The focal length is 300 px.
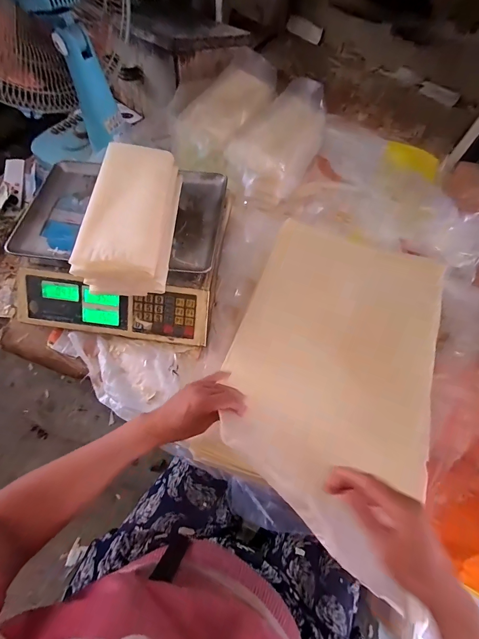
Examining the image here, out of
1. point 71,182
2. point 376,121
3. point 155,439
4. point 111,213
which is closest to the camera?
point 155,439

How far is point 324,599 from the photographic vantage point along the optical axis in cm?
42.2

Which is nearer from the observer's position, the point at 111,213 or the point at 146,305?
the point at 111,213

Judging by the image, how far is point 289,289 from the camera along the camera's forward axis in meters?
0.67

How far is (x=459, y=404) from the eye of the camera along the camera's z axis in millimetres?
480

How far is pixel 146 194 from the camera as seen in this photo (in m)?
0.45

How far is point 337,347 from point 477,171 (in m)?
0.55

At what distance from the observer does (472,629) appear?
24.4cm

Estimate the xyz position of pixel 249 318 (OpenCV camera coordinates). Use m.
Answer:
(0.023, -0.001, 0.673)

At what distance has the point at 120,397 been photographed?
0.48m

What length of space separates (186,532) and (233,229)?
53.6 cm

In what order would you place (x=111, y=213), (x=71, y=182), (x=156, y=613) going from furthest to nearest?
(x=71, y=182) > (x=111, y=213) > (x=156, y=613)

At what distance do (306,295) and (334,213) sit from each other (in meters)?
0.18

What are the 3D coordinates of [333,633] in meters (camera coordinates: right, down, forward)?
(0.129, 0.431, 0.405)

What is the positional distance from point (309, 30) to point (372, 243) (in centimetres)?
95.5

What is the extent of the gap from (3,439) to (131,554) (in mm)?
700

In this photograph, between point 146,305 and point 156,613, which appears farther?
point 146,305

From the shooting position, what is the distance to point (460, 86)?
0.94 m

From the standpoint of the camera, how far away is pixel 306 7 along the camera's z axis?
3.289 feet

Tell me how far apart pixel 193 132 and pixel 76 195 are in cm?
26.7

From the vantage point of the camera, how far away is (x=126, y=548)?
0.43 metres

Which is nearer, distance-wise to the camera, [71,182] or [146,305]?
[146,305]

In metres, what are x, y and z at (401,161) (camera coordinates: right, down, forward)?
(0.407, -0.396, 0.741)
